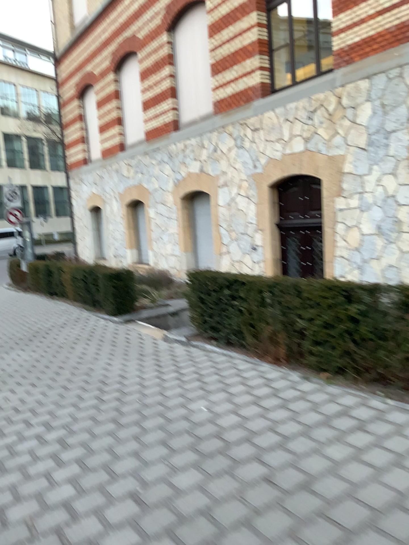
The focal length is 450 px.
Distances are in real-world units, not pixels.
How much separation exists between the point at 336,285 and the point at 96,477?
235 cm

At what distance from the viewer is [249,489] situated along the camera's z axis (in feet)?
7.75

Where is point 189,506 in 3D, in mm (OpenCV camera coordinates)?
(-71, 1215, 2287)

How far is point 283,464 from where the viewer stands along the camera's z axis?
2.54m

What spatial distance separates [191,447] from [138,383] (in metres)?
1.44

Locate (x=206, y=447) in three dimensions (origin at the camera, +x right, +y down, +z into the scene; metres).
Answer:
(0.02, 1.14, 2.85)

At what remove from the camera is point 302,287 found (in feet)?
13.3

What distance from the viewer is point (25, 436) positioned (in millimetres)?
3359

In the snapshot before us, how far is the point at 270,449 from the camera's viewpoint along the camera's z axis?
2.72 meters

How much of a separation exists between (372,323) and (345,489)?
5.11 ft

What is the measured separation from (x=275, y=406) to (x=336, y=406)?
17.2 inches

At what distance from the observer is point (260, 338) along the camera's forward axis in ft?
14.9

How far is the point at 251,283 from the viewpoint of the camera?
463cm

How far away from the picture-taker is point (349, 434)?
2811 millimetres

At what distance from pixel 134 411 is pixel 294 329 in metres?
1.60

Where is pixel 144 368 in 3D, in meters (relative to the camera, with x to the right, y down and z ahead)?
(-0.60, 1.04, 4.63)

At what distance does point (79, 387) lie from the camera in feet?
14.5

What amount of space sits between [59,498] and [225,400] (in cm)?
146
